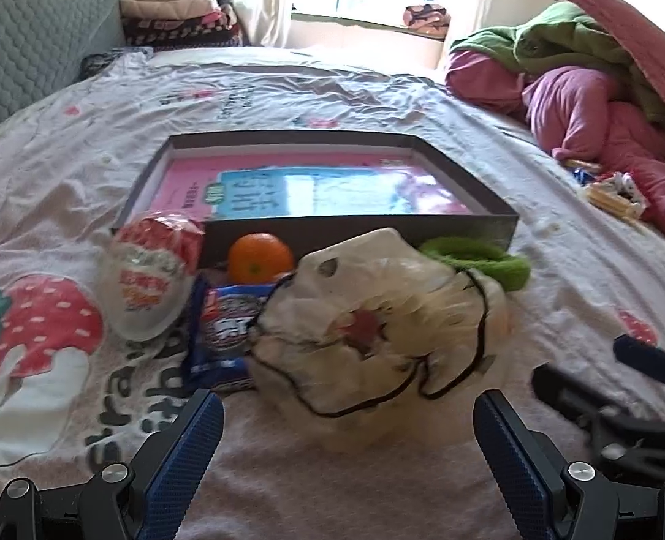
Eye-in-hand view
Input: How do the point at <474, 495> and the pink-and-blue book at pixel <322, 186> compare, which is closer to the camera?
Output: The point at <474, 495>.
Input: How do the red-and-white wrapped ball at pixel <153, 278> and the orange at pixel <260, 258> compare, which is closer to the camera?
Output: The red-and-white wrapped ball.
Input: How do the blue snack packet at pixel <227, 336> and the point at <307, 12> compare, which is closer to the camera?
Output: The blue snack packet at pixel <227, 336>.
